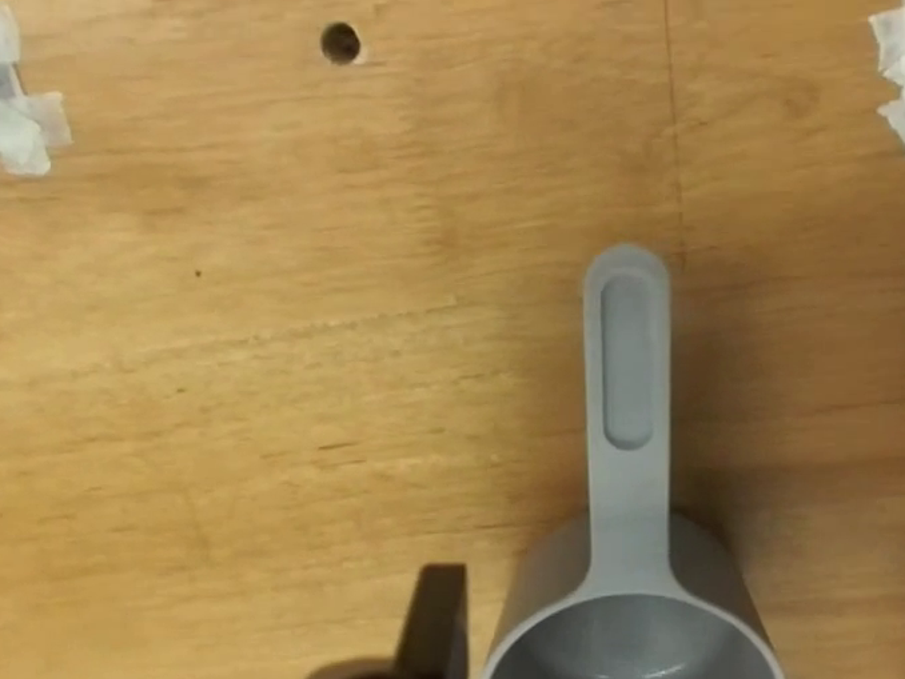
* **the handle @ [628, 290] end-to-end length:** 0.08 m.
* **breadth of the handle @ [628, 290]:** 0.02 m.
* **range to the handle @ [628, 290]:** 0.22 m.
